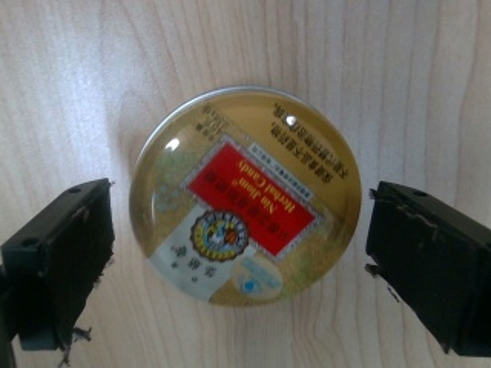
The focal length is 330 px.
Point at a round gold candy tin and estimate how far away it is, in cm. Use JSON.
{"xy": [246, 187], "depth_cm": 9.7}
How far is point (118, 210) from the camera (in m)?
0.123
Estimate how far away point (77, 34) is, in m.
0.102
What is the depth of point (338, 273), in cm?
13.2
